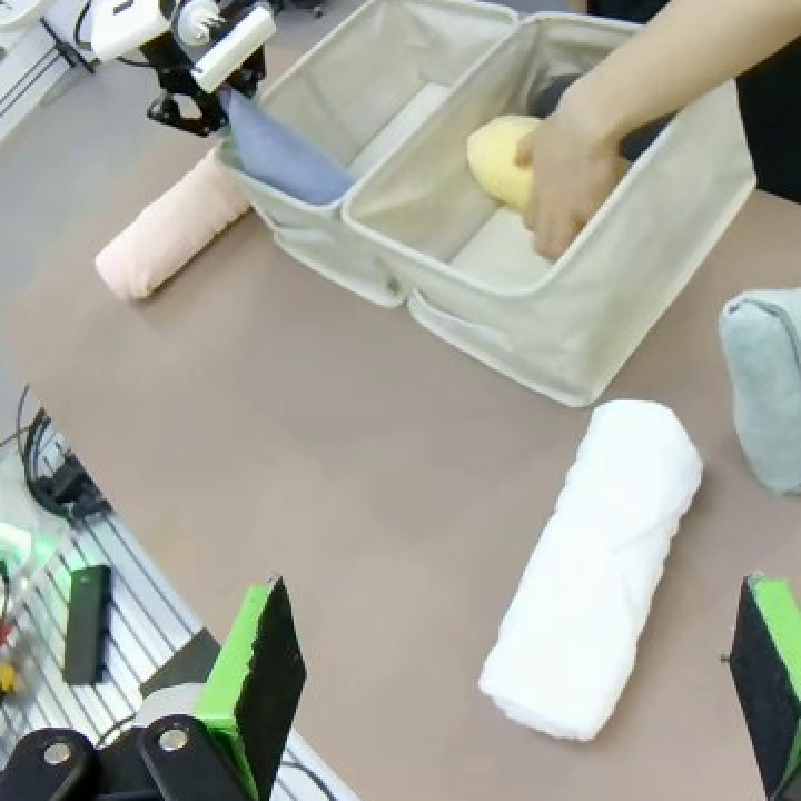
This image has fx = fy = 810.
<question>If a grayscale depth render shows close things white and distant things black, which would be whiter, the yellow roll located at (495, 141) or the white roll located at (559, 664)?</question>
<answer>The white roll.</answer>
<question>If the true camera distance of the white roll located at (559, 664) were mistakenly recorded as the distance of the yellow roll located at (495, 141), would the recorded value for the yellow roll located at (495, 141) be too high or too low?</question>
<answer>Too low.</answer>
